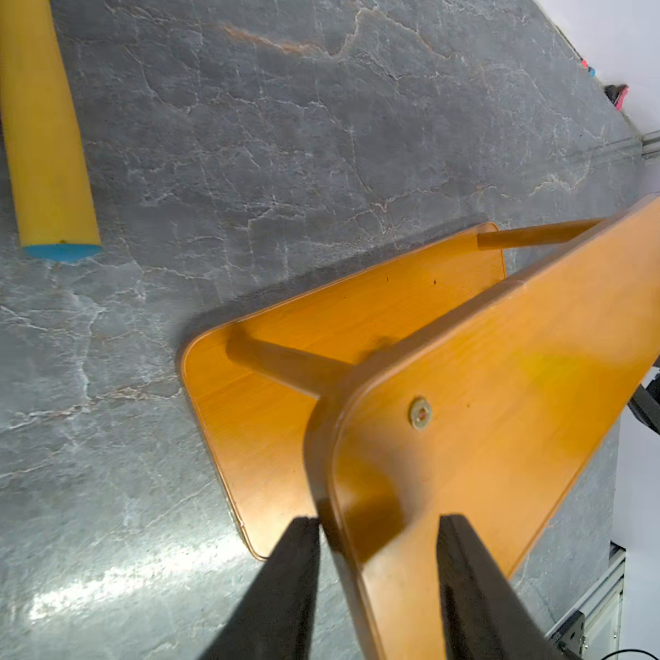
From the hand camera's perspective, the yellow handle at [39, 122] is offset from the gripper centerline by 8.9 centimeters up.
The yellow handle at [39, 122] lies ahead of the gripper tips, along the gripper axis, by 9.2 centimeters.
The lateral shift required before the jaws line up with the yellow handle at [39, 122] is 12.3 centimeters to the left.
